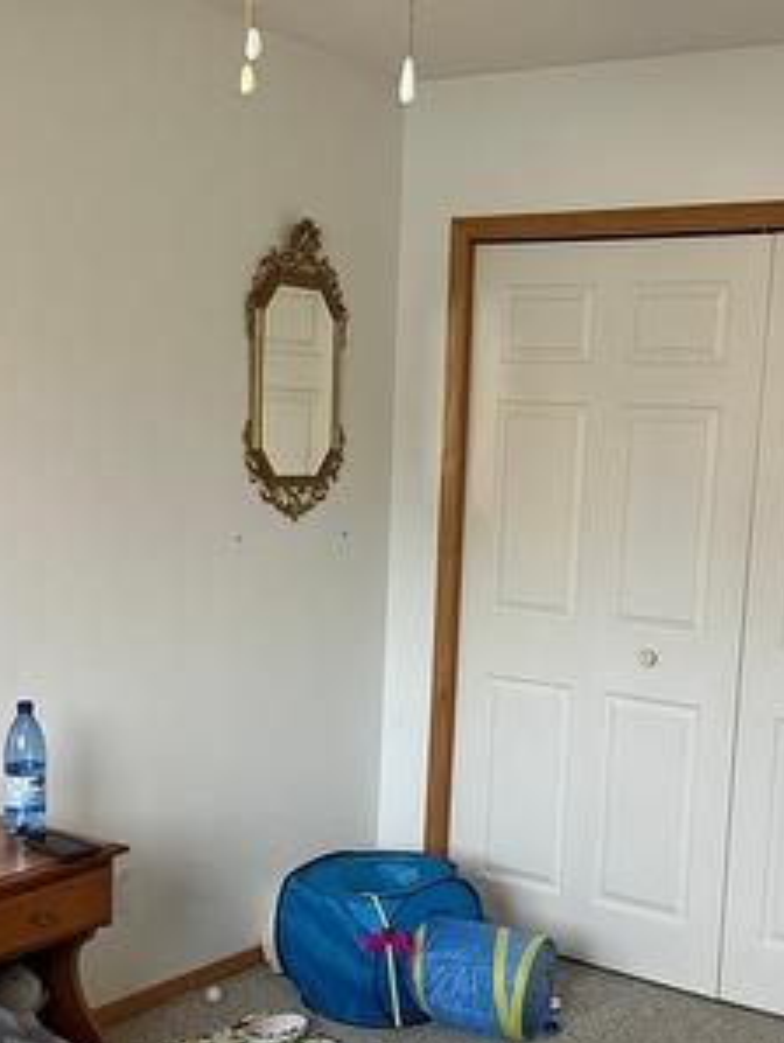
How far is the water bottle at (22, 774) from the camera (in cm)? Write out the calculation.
Edges: (25, 698), (24, 834)
True span ≈ 28.2 cm
Span in the image = √((25 - 24)² + (834 - 698)²) = 136 px
Focal length ≈ 1450 px
Depth = focal length × true span / span in the image = 1450 × 28.2 / 136 = 300.7 cm
